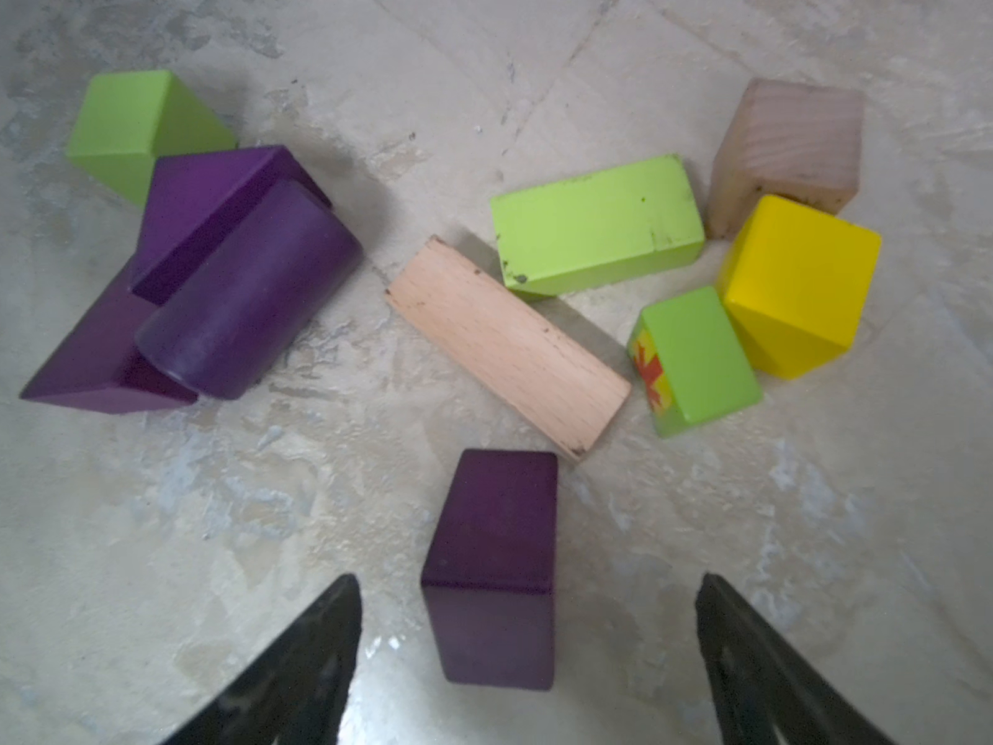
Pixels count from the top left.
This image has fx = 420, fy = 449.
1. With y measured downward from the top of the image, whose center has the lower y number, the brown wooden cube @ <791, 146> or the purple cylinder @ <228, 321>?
The brown wooden cube.
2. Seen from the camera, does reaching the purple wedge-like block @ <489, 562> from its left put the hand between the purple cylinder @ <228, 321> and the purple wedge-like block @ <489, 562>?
Yes.
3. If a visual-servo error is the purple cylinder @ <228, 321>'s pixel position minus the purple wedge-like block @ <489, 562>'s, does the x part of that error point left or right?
Left.
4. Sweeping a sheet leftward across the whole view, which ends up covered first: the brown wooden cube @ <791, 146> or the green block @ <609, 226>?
The brown wooden cube.
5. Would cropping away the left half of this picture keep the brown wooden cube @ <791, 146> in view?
Yes.
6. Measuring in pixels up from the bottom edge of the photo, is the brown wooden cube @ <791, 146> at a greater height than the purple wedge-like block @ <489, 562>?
Yes.
